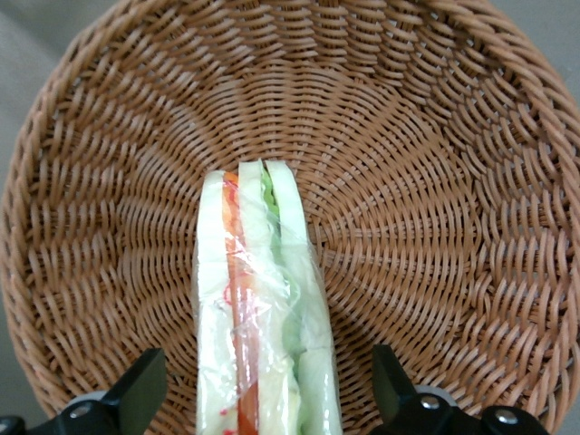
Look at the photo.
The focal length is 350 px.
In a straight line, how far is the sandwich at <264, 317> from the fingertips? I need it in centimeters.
4.1 cm
